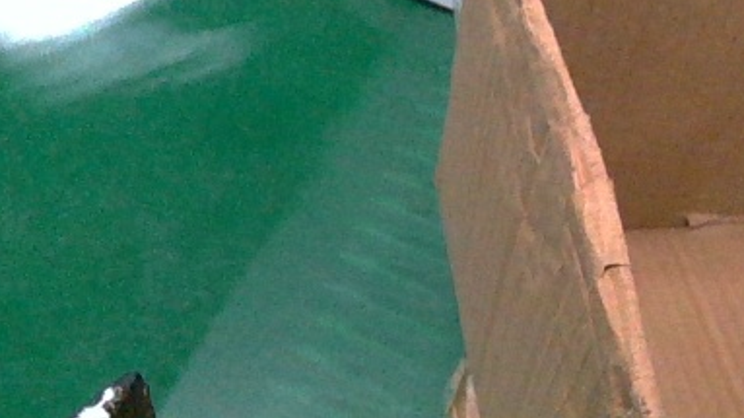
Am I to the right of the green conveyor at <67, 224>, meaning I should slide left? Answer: yes
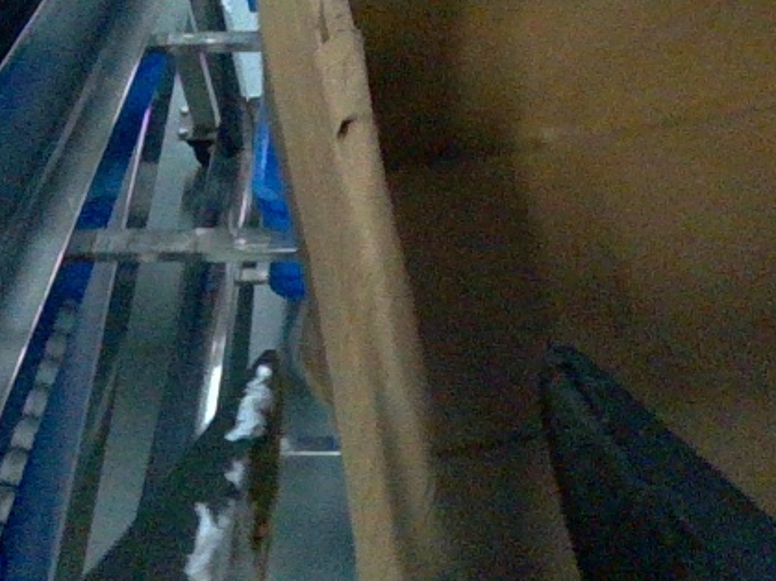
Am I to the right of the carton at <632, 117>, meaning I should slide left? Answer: no
